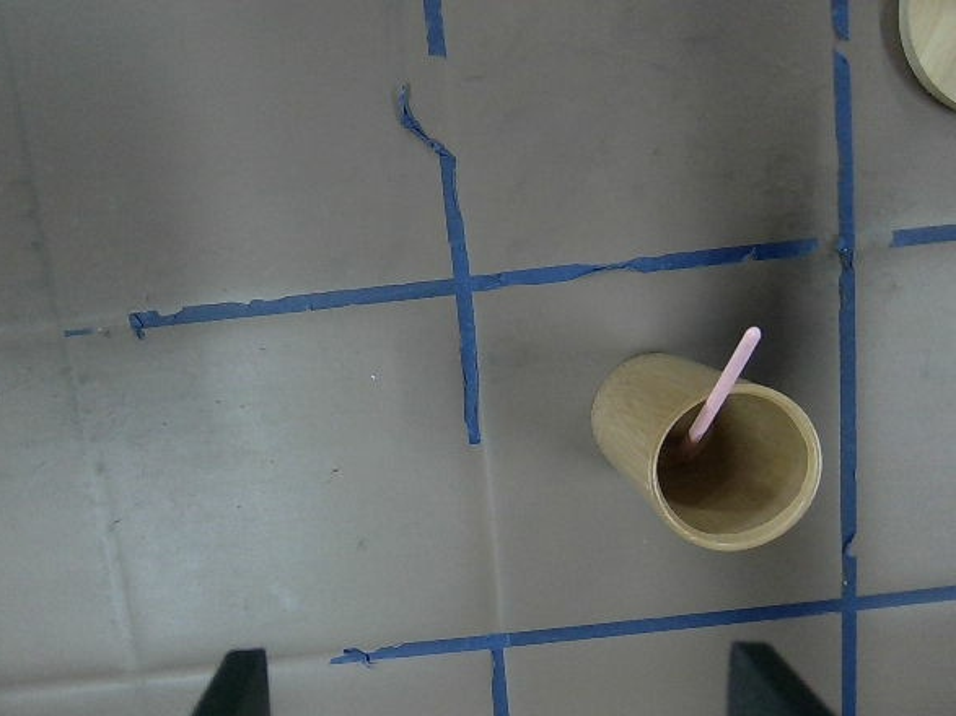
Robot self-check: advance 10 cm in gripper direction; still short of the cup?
yes

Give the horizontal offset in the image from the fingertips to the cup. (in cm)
right 14.6 cm

